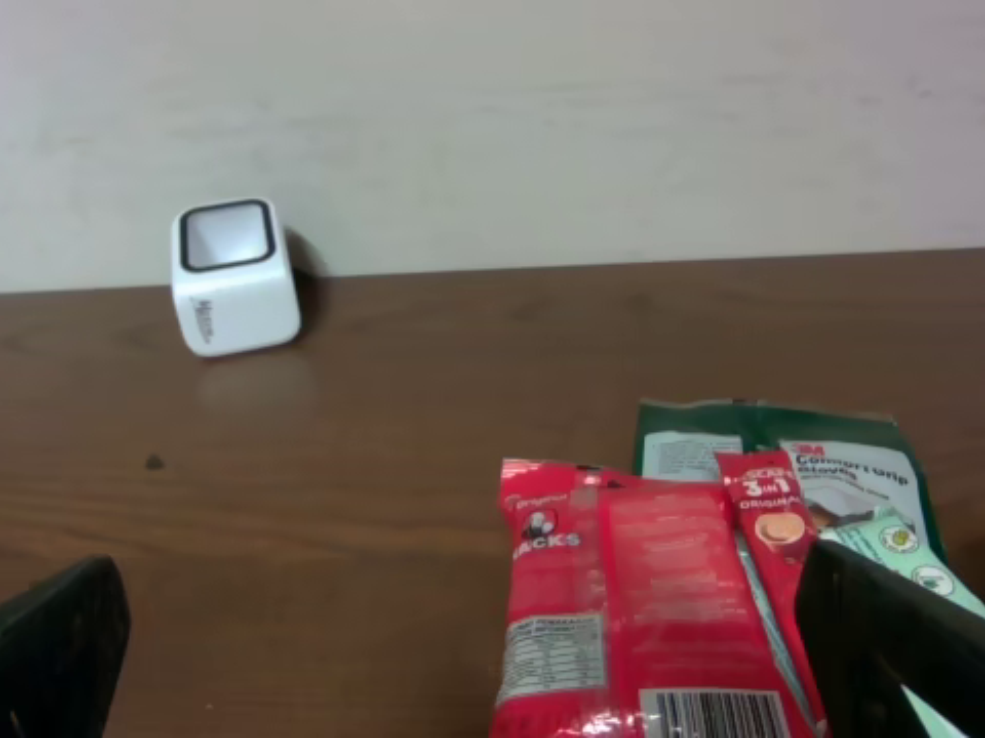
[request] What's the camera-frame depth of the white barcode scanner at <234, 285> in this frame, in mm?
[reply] Around 479 mm.
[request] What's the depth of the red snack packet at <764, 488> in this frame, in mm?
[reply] Around 279 mm.
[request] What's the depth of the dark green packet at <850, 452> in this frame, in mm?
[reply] Around 339 mm.
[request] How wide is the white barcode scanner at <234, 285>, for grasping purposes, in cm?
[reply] Something like 8.5 cm.
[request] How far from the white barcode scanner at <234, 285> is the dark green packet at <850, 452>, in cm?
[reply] My estimate is 40.0 cm.
